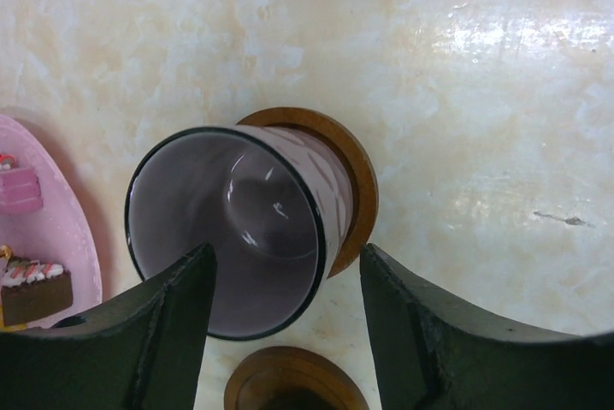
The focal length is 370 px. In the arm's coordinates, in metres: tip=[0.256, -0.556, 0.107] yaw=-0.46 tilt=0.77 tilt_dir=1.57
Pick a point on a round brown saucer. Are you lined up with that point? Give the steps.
Round brown saucer: pixel (285, 378)
Where the gripper would land if it went straight down: (341, 212)
Offset right in the picture ≈ -0.034 m
Offset up in the picture ≈ -0.119 m
Picture right, in the arm's axes = (cos(yaw), sin(yaw)) = (cos(-0.46), sin(-0.46)) = (0.896, -0.444)
Picture up, in the arm's axes = (-sin(yaw), cos(yaw)) = (0.444, 0.896)
Move = offset right × picture right + offset up × picture up = -0.034 × (0.896, -0.444) + (-0.119) × (0.444, 0.896) = (-0.083, -0.092) m
Goal = tip + move = (0.256, -0.556) + (-0.083, -0.092) = (0.173, -0.648) m
Length of the move = √((-0.083)² + (-0.092)²) = 0.124 m
Lined up (within 0.02 m)? 0.124 ≥ 0.02, so no
